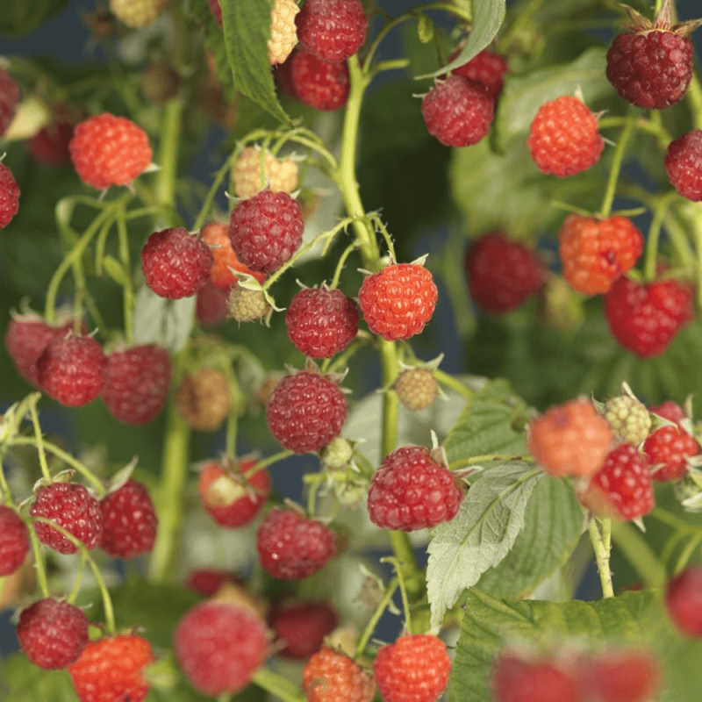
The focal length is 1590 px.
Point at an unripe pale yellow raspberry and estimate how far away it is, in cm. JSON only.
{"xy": [270, 172], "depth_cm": 37.4}
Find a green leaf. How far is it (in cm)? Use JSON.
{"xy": [477, 533], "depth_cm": 36.2}
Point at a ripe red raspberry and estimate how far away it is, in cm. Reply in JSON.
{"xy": [412, 491], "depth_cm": 34.3}
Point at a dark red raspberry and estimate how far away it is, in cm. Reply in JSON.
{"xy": [648, 314], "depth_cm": 44.4}
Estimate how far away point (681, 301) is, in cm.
45.0
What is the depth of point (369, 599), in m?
0.390
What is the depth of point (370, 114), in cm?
53.8
